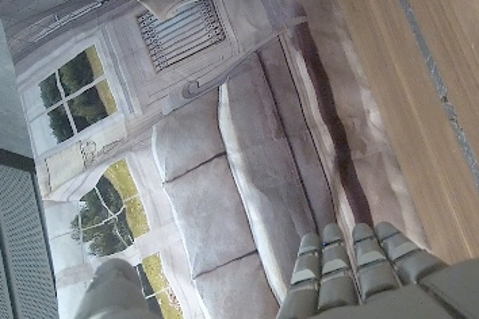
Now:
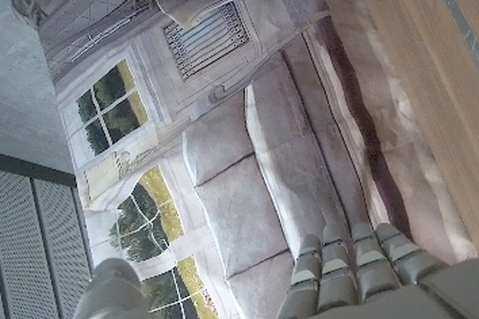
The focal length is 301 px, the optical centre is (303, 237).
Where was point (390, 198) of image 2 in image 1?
[358, 205]
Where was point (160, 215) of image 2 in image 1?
[125, 210]
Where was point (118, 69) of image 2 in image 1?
[86, 55]
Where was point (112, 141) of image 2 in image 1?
[77, 129]
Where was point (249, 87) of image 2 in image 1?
[224, 85]
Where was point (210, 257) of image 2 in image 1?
[176, 255]
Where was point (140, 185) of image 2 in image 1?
[105, 178]
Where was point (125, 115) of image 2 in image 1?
[92, 103]
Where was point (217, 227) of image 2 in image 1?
[184, 225]
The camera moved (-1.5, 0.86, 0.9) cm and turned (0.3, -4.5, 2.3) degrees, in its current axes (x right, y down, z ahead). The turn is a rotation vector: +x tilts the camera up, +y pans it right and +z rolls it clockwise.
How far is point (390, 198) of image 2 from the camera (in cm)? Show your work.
Match in image 1: (358, 205)
Lens distortion: small
Without the rotation = (358, 205) rotated by (-0.3, 4.5, -2.3) degrees = (381, 203)
Shift in x = 381 - 390 = -9 px, too small to triangulate
Depth ≈ 57.6 cm
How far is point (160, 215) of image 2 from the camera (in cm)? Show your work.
Match in image 1: (125, 210)
Lens distortion: small
Without the rotation = (125, 210) rotated by (-0.3, 4.5, -2.3) degrees = (155, 219)
Shift in x = 155 - 160 = -5 px, too small to triangulate
Depth ≈ 66.3 cm
